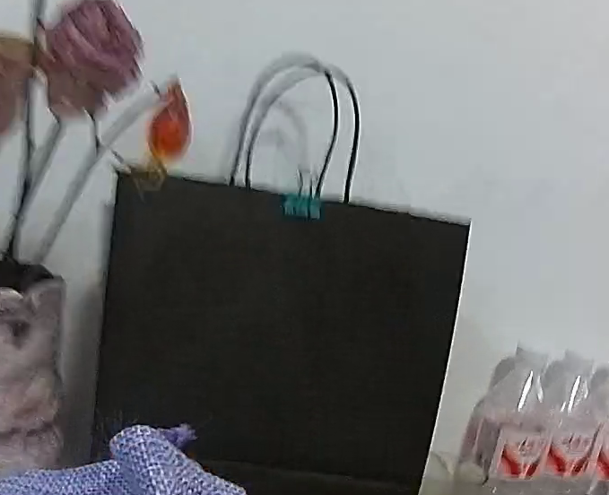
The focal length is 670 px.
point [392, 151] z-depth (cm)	58.9
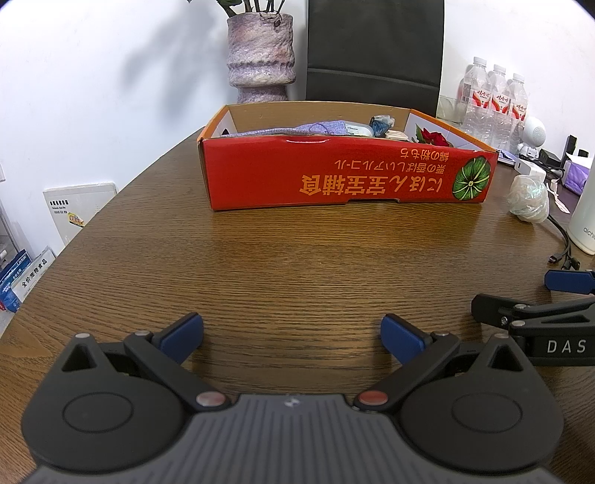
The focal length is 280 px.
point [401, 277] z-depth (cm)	19.3
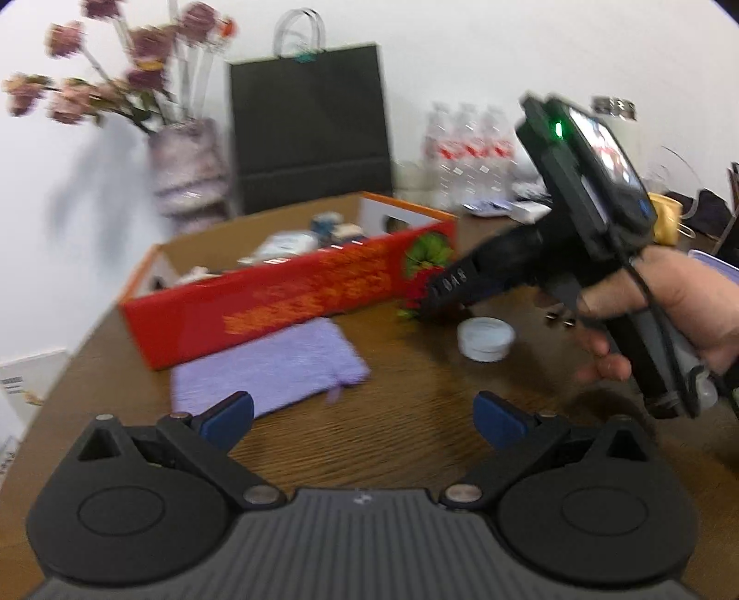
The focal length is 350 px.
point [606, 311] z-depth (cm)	14.2
